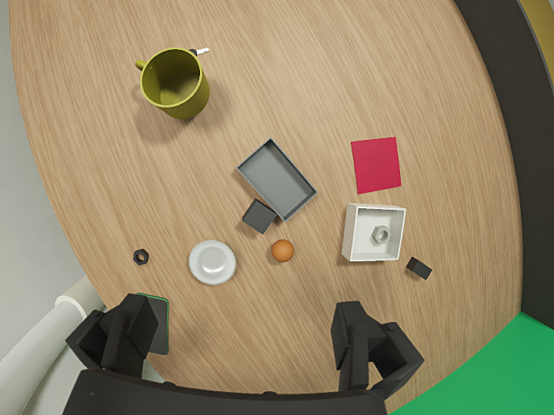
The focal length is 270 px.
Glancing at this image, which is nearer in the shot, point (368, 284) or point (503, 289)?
point (368, 284)

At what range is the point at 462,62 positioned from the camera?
47.1 centimetres

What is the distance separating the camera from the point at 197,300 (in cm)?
47.2

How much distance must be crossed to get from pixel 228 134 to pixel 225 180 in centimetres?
7.7

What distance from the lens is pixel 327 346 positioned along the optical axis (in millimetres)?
529

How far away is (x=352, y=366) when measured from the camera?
0.09 meters

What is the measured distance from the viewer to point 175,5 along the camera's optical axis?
1.245 feet

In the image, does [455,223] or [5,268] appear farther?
[455,223]

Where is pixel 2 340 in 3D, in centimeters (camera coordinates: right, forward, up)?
(-48.0, 24.9, -23.2)

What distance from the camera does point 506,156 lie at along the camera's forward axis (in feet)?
1.73

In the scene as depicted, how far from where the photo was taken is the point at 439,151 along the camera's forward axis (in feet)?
1.62

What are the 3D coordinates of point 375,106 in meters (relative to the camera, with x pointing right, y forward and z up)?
(0.187, 0.461, 0.192)

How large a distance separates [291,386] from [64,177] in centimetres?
66.5

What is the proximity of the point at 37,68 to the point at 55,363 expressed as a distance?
61.0cm

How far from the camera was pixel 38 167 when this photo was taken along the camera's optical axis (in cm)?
38.7

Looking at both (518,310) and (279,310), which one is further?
(518,310)

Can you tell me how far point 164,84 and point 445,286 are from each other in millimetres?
748

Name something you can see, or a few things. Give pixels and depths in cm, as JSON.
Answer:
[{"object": "bowl", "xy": [212, 262], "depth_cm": 46.1}, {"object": "mug", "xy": [175, 82], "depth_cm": 40.4}, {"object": "ball", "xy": [282, 250], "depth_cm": 43.8}, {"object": "tray", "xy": [277, 179], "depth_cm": 45.5}, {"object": "block", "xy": [258, 216], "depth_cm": 42.3}, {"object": "nut", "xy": [138, 259], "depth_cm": 43.9}]
